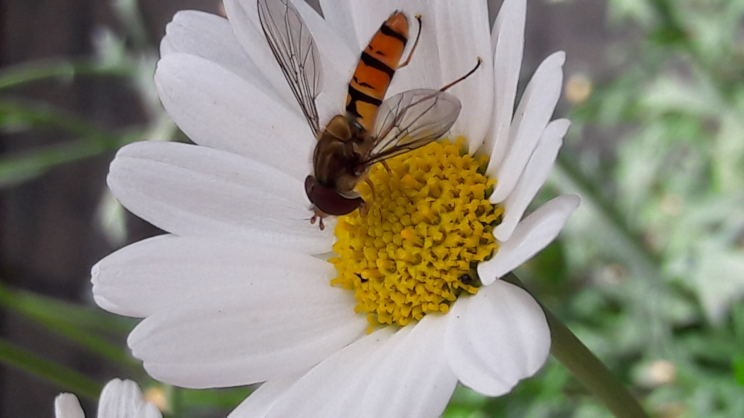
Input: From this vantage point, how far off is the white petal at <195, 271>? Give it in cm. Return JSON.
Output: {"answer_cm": 6.0}
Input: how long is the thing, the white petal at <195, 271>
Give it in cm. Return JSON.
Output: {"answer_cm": 1.2}
